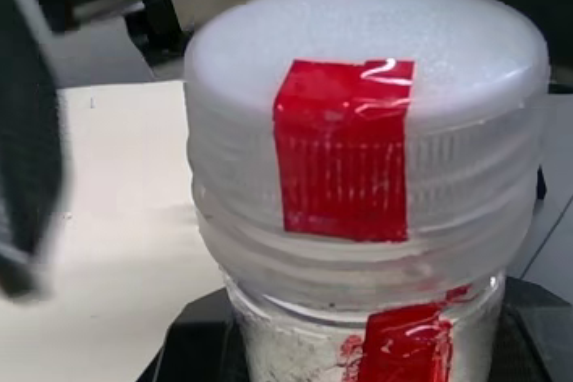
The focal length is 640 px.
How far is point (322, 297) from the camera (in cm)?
6.3
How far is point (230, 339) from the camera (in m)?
0.07
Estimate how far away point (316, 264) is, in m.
0.06
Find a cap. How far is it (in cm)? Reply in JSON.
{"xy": [366, 125], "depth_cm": 5.4}
